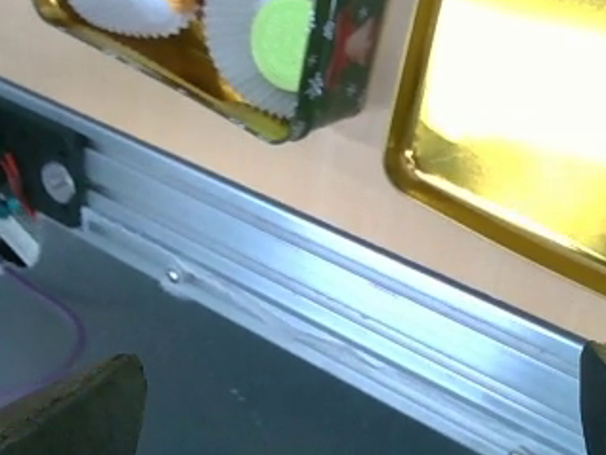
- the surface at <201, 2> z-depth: 37.9 centimeters
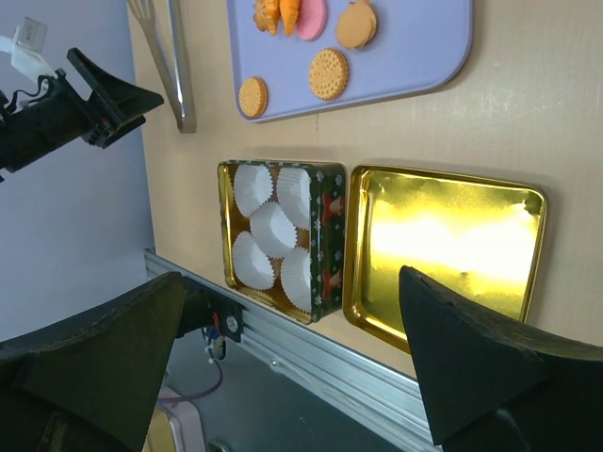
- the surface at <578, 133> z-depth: 24.4 centimeters
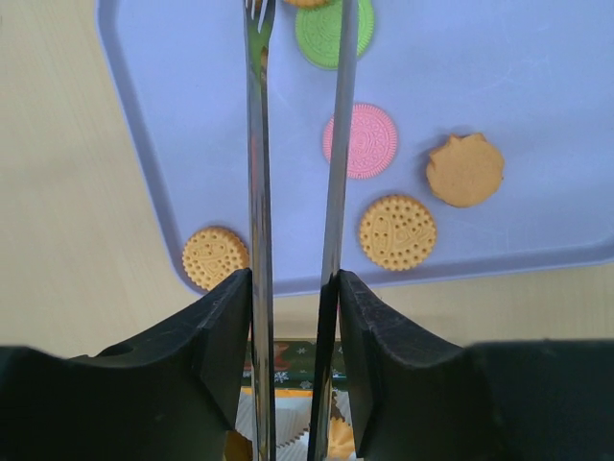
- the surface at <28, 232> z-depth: 30.9 centimeters
